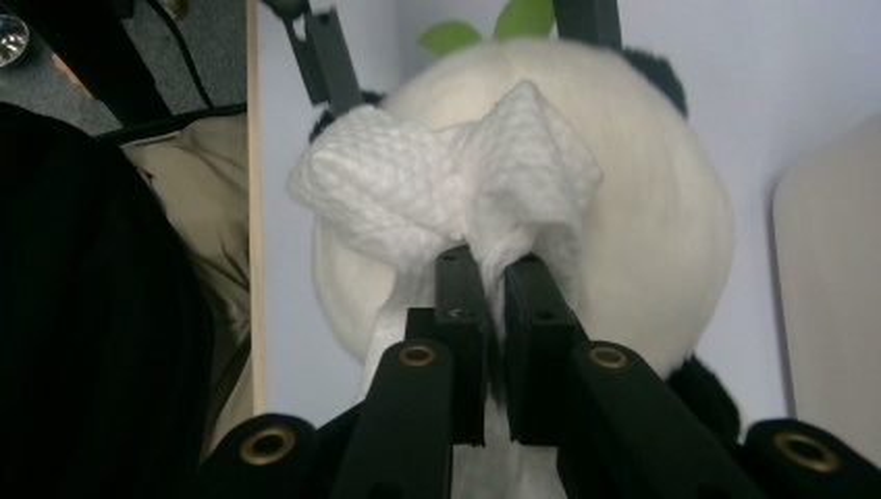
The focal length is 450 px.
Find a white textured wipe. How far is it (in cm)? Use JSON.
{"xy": [487, 184], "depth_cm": 9.8}
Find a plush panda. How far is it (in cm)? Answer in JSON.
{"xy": [643, 275], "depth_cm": 11.5}
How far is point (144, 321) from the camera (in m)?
0.300
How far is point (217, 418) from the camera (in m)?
0.341
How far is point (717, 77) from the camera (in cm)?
27.7
